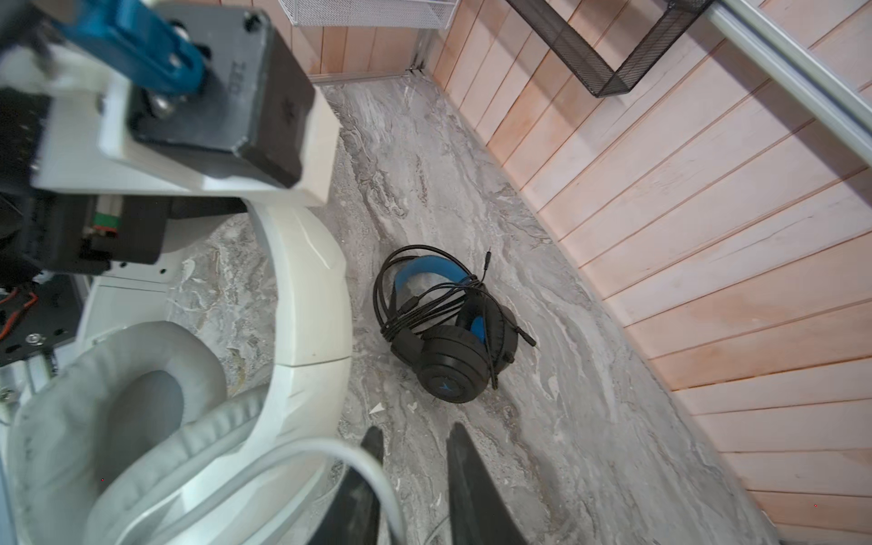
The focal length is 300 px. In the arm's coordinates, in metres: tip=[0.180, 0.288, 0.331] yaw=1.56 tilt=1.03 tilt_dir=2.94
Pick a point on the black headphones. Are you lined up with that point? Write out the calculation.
Black headphones: at (458, 356)
Where the gripper would land if lowered vertically: (326, 455)
Gap right in the picture ≈ 0.128 m
Gap up in the picture ≈ 0.092 m
Picture right, in the arm's axes = (cos(yaw), sin(yaw)) = (cos(1.56), sin(1.56)) = (0.011, 1.000)
Picture up, in the arm's axes = (-sin(yaw), cos(yaw)) = (-1.000, 0.011)
Move = gap right · picture right + gap up · picture up = 0.128 · (0.011, 1.000) + 0.092 · (-1.000, 0.011) = (-0.091, 0.129) m
Goal = tip + move = (0.180, 0.288) + (-0.091, 0.129) = (0.089, 0.417) m
Distance to move = √((-0.091)² + 0.129²) = 0.158 m
Lined up (within 0.02 m)? 0.158 ≥ 0.02, so no
